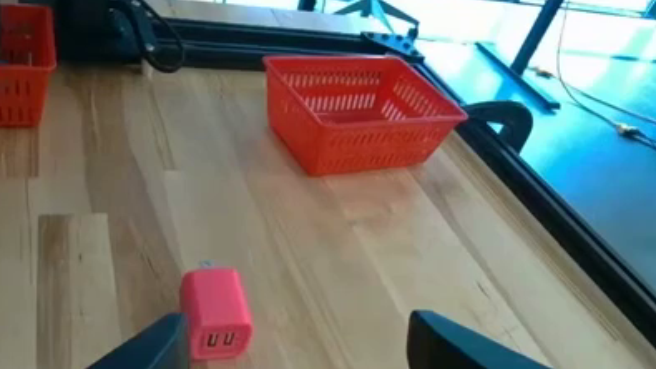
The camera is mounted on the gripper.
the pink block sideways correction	3.3 centimeters left
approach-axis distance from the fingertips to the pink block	15.6 centimeters
